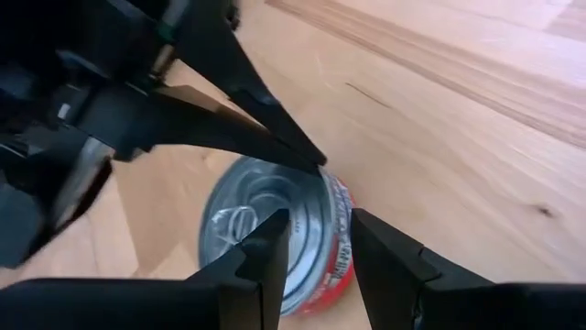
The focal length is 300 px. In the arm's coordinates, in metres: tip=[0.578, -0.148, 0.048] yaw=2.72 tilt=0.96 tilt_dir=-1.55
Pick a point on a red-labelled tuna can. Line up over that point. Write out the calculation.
Red-labelled tuna can: at (309, 222)
Where the gripper would land: (337, 228)
Error right in the image ≈ -0.013 m
Error up in the image ≈ 0.004 m
Image right, in the arm's axes = (cos(yaw), sin(yaw)) = (cos(2.72), sin(2.72)) = (-0.912, 0.409)
Image up, in the arm's axes = (-sin(yaw), cos(yaw)) = (-0.409, -0.912)
Move = error right × image right + error up × image up = -0.013 × (-0.912, 0.409) + 0.004 × (-0.409, -0.912) = (0.010, -0.009) m
Target = tip + move = (0.578, -0.148) + (0.010, -0.009) = (0.588, -0.157) m
Length of the move = √(0.010² + (-0.009)²) = 0.013 m
Lined up before the move (within 0.02 m)? 0.013 < 0.02, so yes
